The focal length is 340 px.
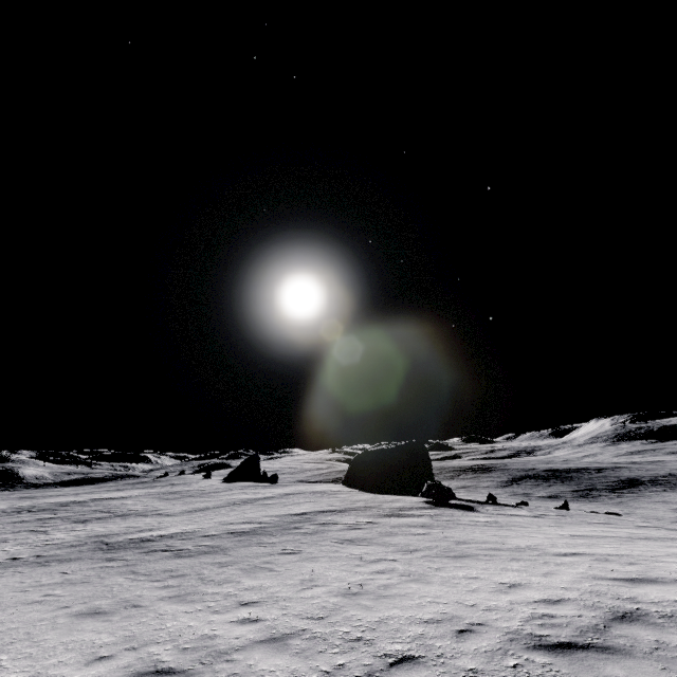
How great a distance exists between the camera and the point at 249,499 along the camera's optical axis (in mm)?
32719

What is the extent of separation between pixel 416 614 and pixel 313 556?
586cm

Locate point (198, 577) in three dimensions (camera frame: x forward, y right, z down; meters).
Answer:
(9.87, -4.09, 6.95)

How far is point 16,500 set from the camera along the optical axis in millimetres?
52469

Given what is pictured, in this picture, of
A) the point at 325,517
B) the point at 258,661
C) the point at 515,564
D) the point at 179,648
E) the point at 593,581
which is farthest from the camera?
the point at 325,517

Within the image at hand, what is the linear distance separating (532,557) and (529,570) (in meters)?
1.48

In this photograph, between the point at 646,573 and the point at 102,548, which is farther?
the point at 102,548

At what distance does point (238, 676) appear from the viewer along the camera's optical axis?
4605mm

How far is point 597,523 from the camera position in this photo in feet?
53.9

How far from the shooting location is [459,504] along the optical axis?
23953 mm

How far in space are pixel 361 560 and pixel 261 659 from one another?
6.09 metres

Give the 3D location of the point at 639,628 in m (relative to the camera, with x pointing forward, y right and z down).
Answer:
(5.21, 4.64, 4.47)

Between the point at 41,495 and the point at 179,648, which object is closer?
the point at 179,648

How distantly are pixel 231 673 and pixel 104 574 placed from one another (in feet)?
30.0

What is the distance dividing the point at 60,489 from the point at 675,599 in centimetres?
10186

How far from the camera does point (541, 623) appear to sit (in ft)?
18.3

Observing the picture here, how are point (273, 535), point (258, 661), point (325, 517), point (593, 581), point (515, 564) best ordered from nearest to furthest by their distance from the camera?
point (258, 661) < point (593, 581) < point (515, 564) < point (273, 535) < point (325, 517)

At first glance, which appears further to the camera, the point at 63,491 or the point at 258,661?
the point at 63,491

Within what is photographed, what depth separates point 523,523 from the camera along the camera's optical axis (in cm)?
1612

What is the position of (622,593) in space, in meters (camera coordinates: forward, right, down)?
(6.59, 5.53, 4.97)

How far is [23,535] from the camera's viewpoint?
22.1 m

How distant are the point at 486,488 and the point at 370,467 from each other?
34.9 m

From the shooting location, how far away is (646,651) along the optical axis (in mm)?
4609
